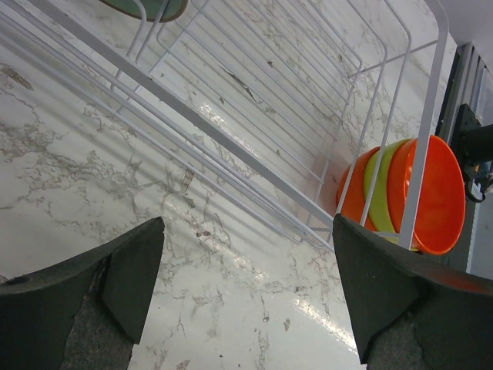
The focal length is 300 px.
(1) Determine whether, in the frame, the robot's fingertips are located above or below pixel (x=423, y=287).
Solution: In the frame, the robot's fingertips are above pixel (x=423, y=287).
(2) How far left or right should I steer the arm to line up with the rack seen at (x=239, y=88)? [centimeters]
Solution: My estimate is 1.0 centimetres to the left.
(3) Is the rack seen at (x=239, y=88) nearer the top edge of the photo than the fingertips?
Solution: Yes.
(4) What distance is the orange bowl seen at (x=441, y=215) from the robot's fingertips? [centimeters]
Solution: roughly 25.7 centimetres
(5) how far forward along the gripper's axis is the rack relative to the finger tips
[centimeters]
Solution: Roughly 19.1 centimetres.
